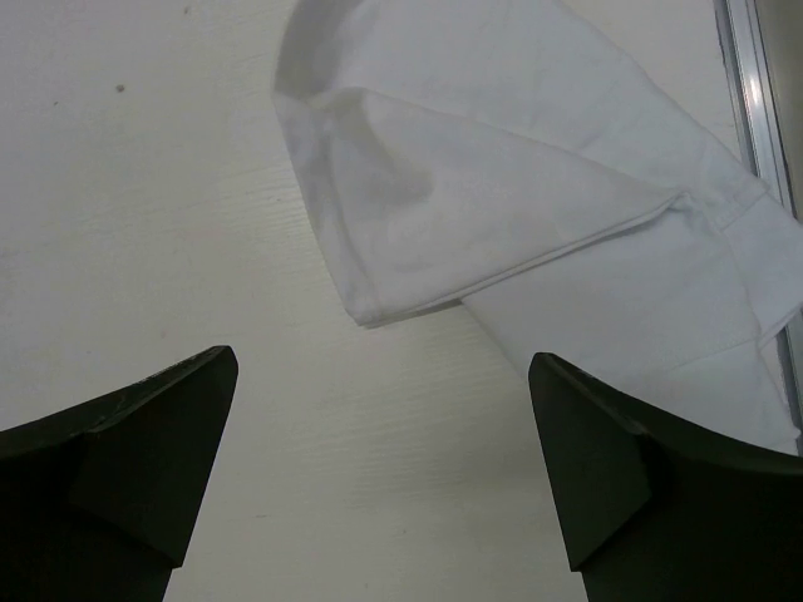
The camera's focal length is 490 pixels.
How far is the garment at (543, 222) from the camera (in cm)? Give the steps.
Actual size: about 19.6 cm
Opposite edges: (505, 350), (601, 35)
Size in the image = sqrt((601 - 505)^2 + (350 - 35)^2) = 329 px
Distance from the camera = focal length * actual size / size in the image = 490 * 19.6 / 329 = 29.2 cm
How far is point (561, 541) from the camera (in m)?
0.313
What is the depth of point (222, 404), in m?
0.143
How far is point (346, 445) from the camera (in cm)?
33.5
